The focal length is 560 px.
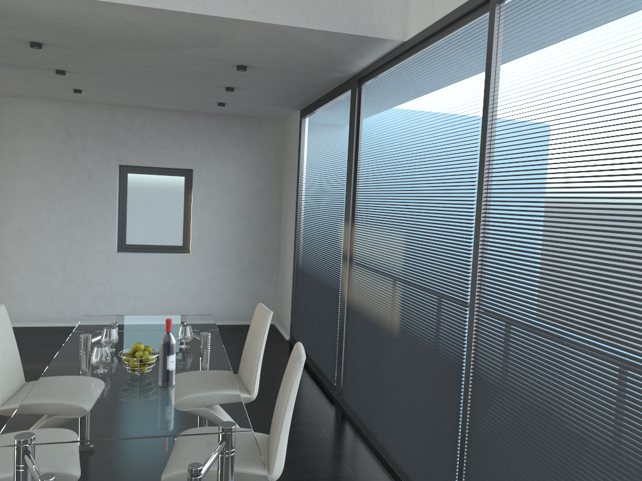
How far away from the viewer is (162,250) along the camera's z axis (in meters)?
7.19

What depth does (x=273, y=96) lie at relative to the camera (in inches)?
222

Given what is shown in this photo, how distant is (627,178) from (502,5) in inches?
44.3

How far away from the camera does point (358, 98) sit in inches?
175

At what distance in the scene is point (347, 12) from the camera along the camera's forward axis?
3.41 meters

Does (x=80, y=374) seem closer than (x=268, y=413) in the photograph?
Yes

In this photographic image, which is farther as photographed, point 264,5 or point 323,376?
point 323,376

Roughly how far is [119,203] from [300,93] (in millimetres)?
3024

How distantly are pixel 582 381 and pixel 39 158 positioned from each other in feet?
21.1

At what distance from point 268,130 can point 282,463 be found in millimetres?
5362

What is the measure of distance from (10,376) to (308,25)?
106 inches

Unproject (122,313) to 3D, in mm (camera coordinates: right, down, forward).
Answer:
(-2476, 911, 6937)

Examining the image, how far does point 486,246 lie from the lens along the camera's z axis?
2.56 meters

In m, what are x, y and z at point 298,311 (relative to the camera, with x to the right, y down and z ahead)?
(-0.26, 0.79, 6.20)

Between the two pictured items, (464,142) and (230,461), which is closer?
(230,461)

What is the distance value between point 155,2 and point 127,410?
220 cm

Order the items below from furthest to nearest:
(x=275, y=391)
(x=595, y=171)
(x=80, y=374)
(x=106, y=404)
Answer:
1. (x=275, y=391)
2. (x=80, y=374)
3. (x=106, y=404)
4. (x=595, y=171)

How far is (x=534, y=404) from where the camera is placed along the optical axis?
2.18 meters

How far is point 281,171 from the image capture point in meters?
7.31

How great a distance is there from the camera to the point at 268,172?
286 inches

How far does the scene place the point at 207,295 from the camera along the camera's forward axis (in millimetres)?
7193

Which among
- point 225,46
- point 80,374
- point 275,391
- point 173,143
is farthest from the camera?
point 173,143

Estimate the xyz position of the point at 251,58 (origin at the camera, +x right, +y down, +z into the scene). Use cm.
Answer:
(-52, -136, 414)
